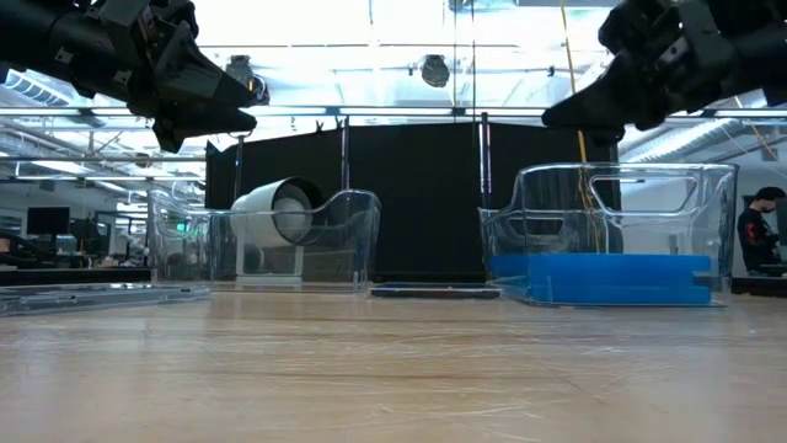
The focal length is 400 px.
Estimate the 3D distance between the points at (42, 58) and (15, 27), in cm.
2.4
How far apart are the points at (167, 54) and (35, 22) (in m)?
0.104
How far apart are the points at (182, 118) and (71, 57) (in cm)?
8.6
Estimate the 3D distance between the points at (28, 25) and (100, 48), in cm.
5.0
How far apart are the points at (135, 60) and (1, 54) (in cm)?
13.4
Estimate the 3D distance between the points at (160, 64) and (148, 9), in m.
0.079
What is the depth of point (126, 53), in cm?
27.0
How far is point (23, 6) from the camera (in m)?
0.303
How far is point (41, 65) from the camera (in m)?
0.317
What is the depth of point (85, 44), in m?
0.310
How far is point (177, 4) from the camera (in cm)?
34.5
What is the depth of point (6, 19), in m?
0.299
